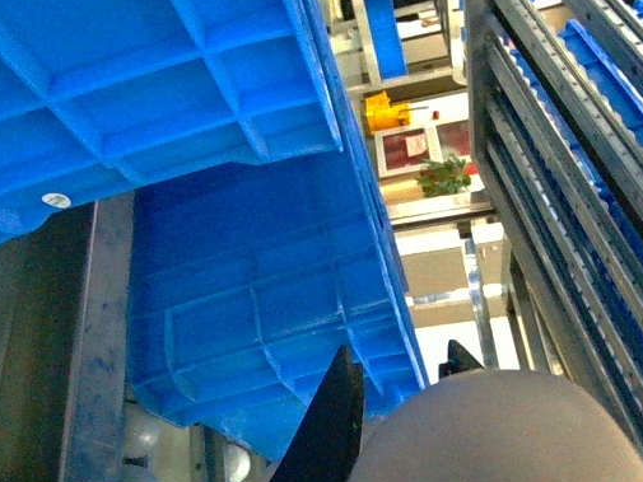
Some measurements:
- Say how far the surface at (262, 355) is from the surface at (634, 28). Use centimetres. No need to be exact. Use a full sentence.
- In the real scene, the surface at (262, 355) and the surface at (634, 28) are separated by 68cm, point to point.
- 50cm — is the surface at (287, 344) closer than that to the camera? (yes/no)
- yes
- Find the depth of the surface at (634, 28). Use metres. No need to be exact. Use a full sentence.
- Relative to the camera, the surface at (634, 28) sits at a depth of 0.66m.
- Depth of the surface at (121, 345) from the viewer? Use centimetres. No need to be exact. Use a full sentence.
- The z-distance from the camera to the surface at (121, 345) is 27cm.
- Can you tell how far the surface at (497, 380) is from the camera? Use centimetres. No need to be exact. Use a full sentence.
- The surface at (497, 380) is at a depth of 8cm.
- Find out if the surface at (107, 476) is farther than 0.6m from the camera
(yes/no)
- no
